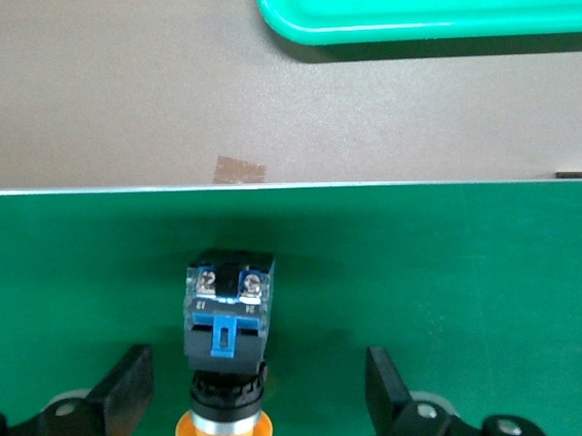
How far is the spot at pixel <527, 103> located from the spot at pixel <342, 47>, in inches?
4.4

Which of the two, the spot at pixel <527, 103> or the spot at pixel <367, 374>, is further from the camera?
spot at pixel <527, 103>

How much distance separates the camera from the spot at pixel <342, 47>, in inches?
8.8

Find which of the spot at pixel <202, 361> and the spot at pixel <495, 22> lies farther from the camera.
spot at pixel <495, 22>

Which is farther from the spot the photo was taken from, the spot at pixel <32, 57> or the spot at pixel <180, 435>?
spot at pixel <32, 57>

